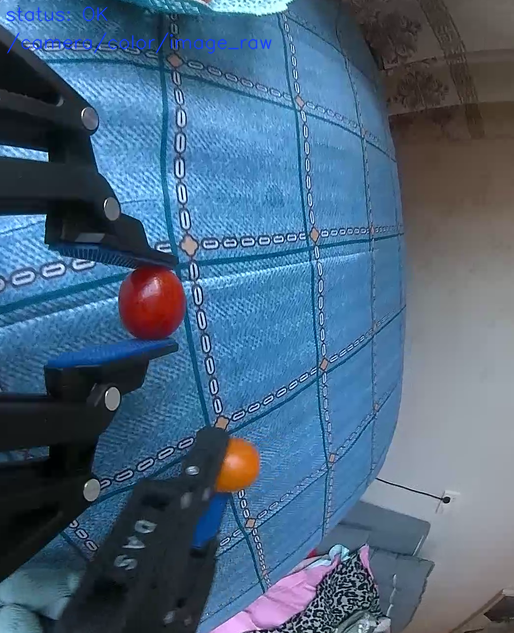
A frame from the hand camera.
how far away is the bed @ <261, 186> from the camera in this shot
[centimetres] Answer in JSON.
{"estimate_cm": 20.8}

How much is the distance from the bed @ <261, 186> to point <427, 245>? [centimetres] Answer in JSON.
{"estimate_cm": 98.2}

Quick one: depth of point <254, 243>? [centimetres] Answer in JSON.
{"estimate_cm": 21.1}

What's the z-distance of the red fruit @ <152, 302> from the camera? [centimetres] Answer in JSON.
{"estimate_cm": 10.6}

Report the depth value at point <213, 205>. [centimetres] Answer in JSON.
{"estimate_cm": 18.2}

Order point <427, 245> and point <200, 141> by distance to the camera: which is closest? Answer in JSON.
{"estimate": "point <200, 141>"}

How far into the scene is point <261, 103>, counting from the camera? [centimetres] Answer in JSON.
{"estimate_cm": 19.3}

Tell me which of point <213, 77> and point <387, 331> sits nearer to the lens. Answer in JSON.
{"estimate": "point <213, 77>"}

